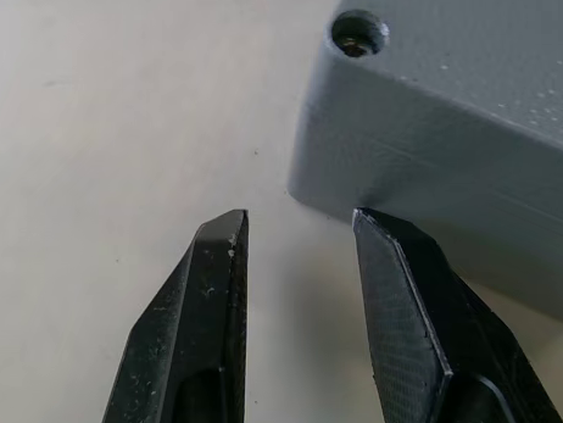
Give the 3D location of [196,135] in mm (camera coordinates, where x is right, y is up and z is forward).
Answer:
(-21, 19, 119)

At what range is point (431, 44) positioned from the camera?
6.6 centimetres

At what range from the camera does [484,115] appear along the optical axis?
6.3 centimetres

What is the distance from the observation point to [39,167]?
113 millimetres

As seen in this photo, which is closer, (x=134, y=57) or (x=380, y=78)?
(x=380, y=78)

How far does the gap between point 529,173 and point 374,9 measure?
3.2cm

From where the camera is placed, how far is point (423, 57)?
6.5 cm

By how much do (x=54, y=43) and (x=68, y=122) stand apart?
2.5 cm

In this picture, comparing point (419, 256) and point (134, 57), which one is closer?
point (419, 256)

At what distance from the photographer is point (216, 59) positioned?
0.127 metres

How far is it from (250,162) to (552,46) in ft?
0.226

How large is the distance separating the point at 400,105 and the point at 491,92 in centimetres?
1.2

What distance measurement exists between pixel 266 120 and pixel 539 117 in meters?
0.071

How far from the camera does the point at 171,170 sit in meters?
0.116

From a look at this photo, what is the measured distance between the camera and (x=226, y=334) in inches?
2.44

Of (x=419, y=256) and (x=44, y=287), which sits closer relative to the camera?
(x=419, y=256)

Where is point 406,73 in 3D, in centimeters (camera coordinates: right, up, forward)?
(1.6, 1.8, 6.3)

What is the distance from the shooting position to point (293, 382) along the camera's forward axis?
95 millimetres

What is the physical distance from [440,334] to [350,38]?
0.042 m

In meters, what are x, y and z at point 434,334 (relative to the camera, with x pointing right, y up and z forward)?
(0.019, -0.015, 0.062)

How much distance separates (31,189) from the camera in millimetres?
111
